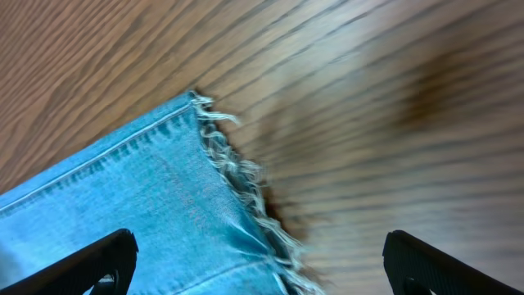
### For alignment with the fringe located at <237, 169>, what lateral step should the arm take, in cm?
Left 1.4 cm.

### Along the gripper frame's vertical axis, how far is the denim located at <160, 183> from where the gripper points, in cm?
Down 3.5 cm.

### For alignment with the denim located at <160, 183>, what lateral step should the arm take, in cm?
Left 7.4 cm.

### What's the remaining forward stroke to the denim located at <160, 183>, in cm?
9.5 cm.

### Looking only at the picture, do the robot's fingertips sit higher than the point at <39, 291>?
Yes.

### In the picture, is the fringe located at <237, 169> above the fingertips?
Yes.

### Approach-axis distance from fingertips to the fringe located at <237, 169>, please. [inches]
3.0 in.

